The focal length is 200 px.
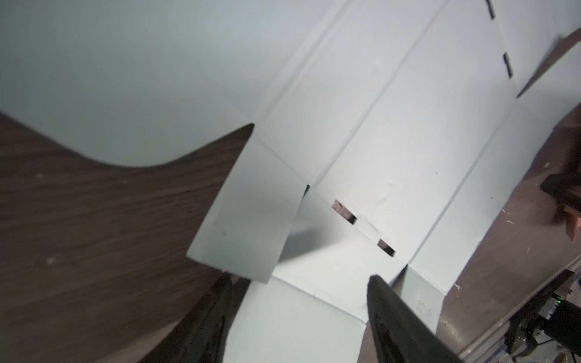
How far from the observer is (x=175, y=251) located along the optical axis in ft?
0.275

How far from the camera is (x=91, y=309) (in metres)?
0.076

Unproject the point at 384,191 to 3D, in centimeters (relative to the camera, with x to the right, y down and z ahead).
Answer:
(5.0, 1.0, 11.8)

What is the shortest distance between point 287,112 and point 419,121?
0.078m

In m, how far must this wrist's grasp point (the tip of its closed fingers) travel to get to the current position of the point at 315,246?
0.023

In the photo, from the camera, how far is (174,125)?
2.84 inches

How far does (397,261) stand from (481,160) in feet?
0.310

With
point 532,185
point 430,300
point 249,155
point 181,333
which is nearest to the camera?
point 181,333

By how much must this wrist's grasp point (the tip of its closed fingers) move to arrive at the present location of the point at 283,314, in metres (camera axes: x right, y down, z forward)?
(-0.007, 0.021, 0.016)

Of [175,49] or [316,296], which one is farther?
[316,296]

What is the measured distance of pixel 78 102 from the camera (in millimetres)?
60

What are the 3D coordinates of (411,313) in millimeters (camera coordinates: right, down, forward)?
(39, 45, 70)

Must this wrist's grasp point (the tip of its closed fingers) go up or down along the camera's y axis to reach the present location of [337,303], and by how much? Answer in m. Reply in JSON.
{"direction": "down", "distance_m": 0.026}

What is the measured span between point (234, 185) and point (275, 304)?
6.6 centimetres

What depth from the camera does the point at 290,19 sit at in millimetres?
74

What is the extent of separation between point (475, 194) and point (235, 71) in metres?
0.189

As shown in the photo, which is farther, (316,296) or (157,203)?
(316,296)

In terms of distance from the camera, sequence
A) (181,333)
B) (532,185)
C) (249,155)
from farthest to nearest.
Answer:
(532,185)
(249,155)
(181,333)

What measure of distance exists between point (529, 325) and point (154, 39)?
0.547 meters

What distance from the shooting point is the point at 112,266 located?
7.6 centimetres

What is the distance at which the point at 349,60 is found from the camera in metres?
0.087

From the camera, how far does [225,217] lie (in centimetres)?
8.5

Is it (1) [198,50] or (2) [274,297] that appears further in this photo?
(2) [274,297]

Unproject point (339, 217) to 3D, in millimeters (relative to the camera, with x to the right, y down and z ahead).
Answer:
(23, 23, 112)

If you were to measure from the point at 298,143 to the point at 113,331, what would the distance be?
104 millimetres

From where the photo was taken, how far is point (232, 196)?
0.280 ft

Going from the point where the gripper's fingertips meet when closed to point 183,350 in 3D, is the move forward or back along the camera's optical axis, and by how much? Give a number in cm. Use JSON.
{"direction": "back", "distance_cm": 3.6}
